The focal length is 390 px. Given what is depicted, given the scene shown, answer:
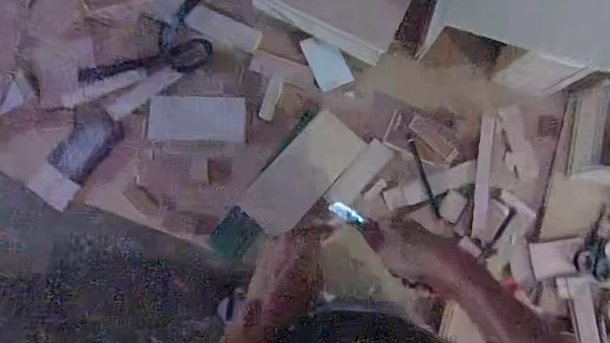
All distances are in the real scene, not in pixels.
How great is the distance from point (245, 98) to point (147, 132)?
0.501 feet

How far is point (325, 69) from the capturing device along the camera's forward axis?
23.60 inches

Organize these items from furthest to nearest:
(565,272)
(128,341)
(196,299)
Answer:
(565,272) → (196,299) → (128,341)

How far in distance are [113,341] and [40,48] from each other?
43.6cm

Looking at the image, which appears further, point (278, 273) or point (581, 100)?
point (581, 100)

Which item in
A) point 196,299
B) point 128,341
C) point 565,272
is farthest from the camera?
point 565,272

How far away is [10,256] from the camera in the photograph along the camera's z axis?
1.383 feet

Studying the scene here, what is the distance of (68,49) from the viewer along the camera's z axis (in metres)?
0.57

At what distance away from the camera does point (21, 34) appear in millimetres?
556

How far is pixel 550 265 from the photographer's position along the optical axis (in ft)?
1.84

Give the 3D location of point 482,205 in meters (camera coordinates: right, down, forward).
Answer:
(0.257, 0.049, 0.565)

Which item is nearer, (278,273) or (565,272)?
(278,273)

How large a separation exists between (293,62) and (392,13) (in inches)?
6.28

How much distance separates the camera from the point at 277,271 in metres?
0.44

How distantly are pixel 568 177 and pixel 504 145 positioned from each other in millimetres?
99

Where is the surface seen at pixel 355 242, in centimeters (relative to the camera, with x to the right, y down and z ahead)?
(6.3, 8.9, 48.9)

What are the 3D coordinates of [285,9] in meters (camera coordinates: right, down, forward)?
(-0.030, -0.244, 0.586)

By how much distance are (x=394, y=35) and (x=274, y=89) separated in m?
0.19

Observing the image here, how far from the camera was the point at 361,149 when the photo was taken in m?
0.59

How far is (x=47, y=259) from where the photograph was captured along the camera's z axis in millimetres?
446

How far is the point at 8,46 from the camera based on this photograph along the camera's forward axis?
0.55 meters

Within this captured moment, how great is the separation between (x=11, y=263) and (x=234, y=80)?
36.0cm
